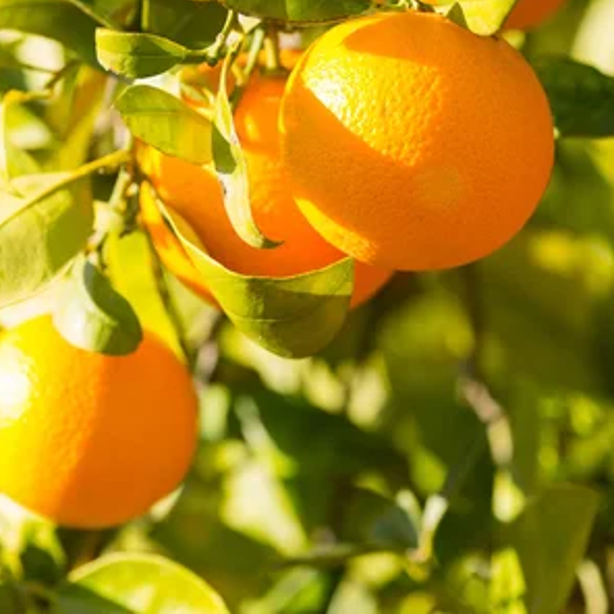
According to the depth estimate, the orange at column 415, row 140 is 0.57 m from the camera.
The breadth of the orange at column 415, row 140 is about 0.07 m.
